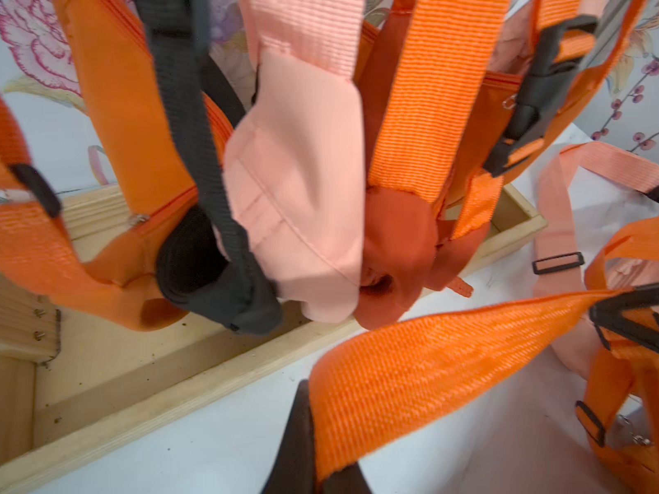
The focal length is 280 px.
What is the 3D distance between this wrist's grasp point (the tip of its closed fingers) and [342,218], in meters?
0.066

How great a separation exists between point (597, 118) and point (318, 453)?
73.8 centimetres

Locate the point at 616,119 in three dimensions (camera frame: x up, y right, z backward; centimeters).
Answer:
(21.4, 51.1, -51.2)

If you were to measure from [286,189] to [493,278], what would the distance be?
32.3cm

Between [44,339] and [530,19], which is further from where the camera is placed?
[44,339]

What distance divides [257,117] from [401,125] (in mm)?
64

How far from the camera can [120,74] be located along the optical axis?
197 millimetres

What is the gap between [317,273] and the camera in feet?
0.423

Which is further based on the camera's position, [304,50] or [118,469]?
[118,469]

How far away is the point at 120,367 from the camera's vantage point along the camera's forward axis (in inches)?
10.11

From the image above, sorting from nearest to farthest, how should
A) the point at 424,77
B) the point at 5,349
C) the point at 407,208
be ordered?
1. the point at 424,77
2. the point at 407,208
3. the point at 5,349

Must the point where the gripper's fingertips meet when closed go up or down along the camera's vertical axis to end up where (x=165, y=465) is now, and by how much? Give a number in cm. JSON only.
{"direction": "down", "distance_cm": 12.3}

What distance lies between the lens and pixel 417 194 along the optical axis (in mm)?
141

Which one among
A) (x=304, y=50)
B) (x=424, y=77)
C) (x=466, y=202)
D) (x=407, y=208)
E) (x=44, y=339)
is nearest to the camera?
(x=304, y=50)

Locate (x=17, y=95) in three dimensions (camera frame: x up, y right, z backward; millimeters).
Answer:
(151, -333, -278)

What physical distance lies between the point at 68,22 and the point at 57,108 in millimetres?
179

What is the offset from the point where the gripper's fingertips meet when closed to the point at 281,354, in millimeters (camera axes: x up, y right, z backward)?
(-36, -37, -139)

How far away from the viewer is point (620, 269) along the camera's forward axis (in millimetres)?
357

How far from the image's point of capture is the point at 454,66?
0.111 m

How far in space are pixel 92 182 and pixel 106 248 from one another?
369 mm

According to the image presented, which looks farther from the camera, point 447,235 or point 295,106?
point 447,235

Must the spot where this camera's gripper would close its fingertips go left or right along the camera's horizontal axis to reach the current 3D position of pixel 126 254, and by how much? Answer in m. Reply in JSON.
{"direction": "left", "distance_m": 0.085}

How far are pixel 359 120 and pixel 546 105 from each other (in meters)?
0.087

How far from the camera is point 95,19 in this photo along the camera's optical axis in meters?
0.177

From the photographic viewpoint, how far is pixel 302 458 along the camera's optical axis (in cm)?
6.4

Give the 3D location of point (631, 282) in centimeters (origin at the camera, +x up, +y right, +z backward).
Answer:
(-3.9, 36.0, -34.8)

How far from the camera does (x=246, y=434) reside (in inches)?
9.68
